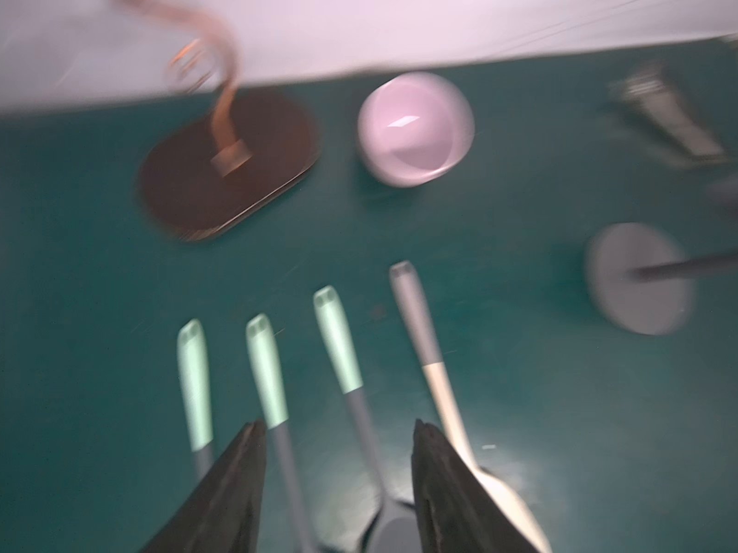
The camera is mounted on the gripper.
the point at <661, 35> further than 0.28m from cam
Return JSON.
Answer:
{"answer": true}
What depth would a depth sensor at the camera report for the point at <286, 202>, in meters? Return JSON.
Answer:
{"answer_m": 0.363}
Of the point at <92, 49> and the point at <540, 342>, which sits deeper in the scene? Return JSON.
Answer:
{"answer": "point at <540, 342>"}
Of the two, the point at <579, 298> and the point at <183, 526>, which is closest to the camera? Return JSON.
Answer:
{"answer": "point at <183, 526>"}
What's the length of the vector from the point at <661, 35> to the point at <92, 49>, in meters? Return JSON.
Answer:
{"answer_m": 0.775}
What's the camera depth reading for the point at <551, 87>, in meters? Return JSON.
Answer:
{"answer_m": 0.475}
